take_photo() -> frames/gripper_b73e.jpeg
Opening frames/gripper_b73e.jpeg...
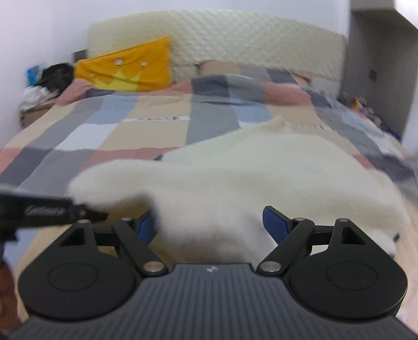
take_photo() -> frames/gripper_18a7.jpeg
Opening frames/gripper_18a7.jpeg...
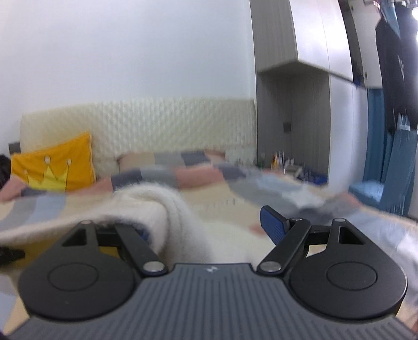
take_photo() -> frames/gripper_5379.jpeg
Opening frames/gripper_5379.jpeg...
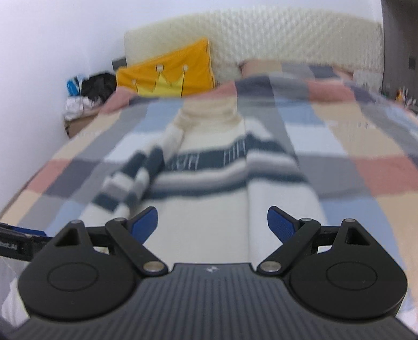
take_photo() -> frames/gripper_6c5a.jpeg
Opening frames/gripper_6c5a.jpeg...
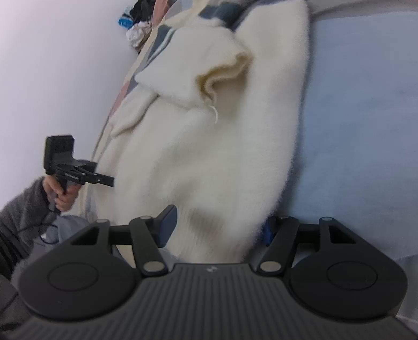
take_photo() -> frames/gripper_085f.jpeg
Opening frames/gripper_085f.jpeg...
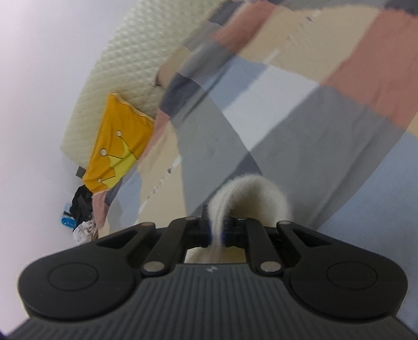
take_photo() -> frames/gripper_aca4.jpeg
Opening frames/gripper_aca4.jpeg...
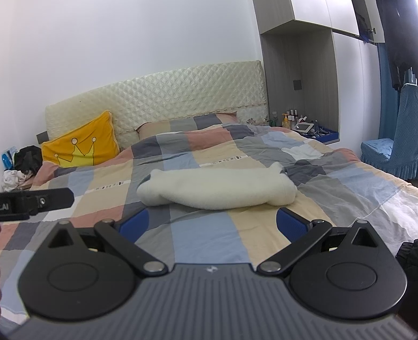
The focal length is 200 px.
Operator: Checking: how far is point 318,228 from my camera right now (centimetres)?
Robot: 7.5 cm.
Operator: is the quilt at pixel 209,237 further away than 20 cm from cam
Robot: Yep.
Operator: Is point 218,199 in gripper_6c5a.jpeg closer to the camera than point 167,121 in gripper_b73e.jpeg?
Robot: Yep.
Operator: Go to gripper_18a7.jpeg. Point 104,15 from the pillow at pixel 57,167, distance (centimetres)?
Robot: 117.4 cm.
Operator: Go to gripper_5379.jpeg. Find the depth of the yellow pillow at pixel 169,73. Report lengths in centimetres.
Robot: 102.0 cm.
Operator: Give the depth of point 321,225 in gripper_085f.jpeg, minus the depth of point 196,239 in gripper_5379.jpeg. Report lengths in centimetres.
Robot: -12.5 cm.
